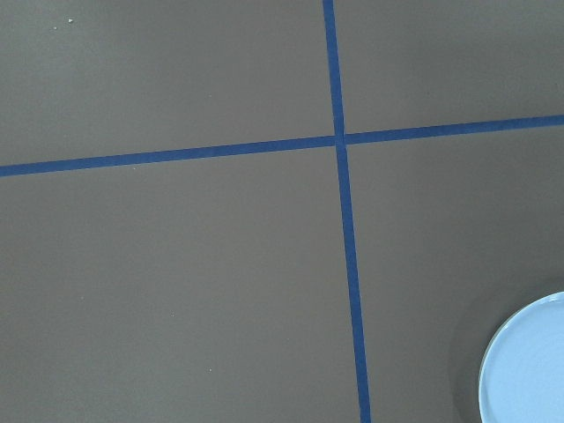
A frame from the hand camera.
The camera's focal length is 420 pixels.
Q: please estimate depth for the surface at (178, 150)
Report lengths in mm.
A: Maybe 406 millimeters.
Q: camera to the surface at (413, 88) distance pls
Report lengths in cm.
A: Maybe 39.9 centimeters.
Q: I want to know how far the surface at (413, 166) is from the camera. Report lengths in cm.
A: About 39.8 centimeters.
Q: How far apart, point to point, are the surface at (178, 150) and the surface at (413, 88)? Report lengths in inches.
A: ~9.3 inches
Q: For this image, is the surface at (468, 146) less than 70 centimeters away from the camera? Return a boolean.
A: true
